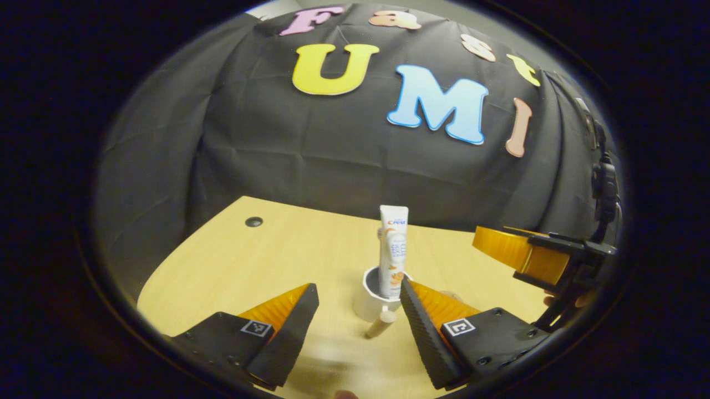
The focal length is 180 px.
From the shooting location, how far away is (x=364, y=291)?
233 mm

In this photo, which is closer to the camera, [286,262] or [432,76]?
[286,262]

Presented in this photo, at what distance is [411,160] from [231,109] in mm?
871

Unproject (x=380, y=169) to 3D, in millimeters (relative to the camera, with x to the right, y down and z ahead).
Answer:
(99, -142, 673)

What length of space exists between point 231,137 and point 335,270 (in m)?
0.786

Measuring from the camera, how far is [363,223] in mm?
579

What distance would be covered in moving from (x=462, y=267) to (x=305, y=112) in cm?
83.4

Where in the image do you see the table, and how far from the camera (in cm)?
(288, 250), 39.7 cm

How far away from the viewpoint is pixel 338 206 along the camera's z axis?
0.741 meters

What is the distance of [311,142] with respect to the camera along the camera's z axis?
0.651m

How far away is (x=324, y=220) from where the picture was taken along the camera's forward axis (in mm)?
560

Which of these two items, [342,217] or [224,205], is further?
[224,205]

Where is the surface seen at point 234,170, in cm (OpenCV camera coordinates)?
(-57.1, -16.6, 67.9)

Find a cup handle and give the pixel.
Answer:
(381,325)

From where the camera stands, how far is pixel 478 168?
617mm

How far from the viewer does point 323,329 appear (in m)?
0.219

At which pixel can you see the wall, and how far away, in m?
(344, 154), 0.665 m

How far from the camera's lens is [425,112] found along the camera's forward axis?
572 millimetres

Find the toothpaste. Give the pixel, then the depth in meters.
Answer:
[392,250], 0.229 meters

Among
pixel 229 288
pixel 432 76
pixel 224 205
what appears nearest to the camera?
pixel 229 288

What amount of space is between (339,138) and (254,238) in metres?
0.502
